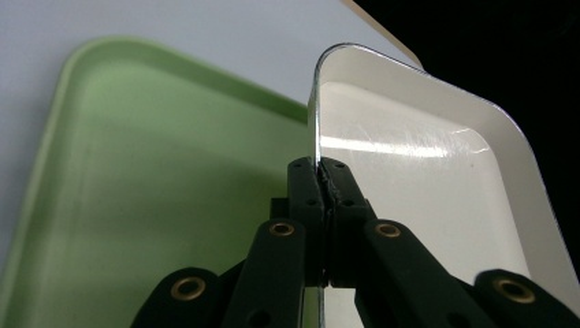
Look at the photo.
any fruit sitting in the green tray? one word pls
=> No
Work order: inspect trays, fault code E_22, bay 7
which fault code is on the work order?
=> The fault code on the work order is E_22.
How far would I have to move to get from the tray at pixel (151, 192) to the dish at pixel (426, 185) in a straight line?
=> 0.137 metres
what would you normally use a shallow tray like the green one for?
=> It's normally used for holding or carrying items such as food.
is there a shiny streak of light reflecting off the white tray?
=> Yes, a bright streak of light shows on the white tray.
